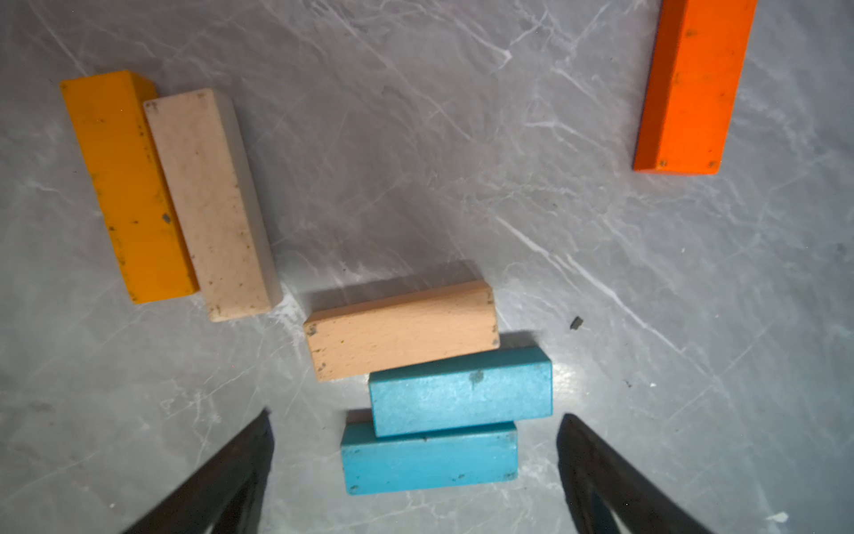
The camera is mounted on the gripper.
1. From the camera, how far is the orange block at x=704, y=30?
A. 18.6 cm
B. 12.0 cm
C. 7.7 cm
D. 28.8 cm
B
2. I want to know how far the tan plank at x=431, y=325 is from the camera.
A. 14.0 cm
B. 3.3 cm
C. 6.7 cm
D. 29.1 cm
A
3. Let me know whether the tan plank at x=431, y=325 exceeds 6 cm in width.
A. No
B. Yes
A
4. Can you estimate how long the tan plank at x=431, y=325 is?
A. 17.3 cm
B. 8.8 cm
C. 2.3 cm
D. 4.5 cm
B
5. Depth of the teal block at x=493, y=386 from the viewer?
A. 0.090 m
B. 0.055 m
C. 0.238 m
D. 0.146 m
D
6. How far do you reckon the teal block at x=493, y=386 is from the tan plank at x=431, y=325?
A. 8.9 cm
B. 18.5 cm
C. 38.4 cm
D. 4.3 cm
D
